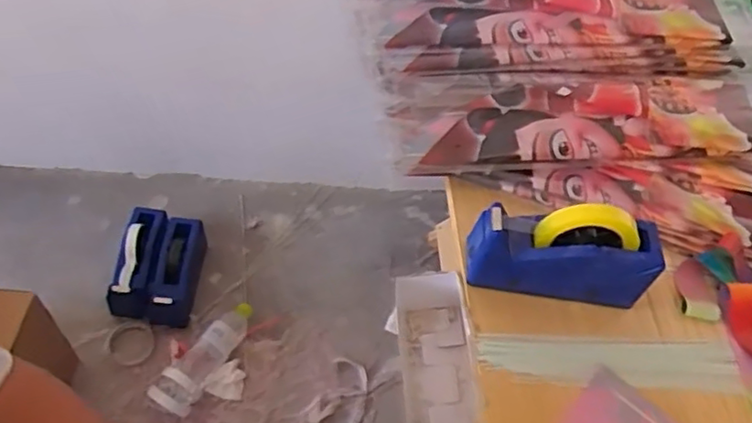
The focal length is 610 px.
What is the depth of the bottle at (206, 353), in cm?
116.0
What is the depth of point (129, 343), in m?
1.129
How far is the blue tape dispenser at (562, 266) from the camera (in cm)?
69.6
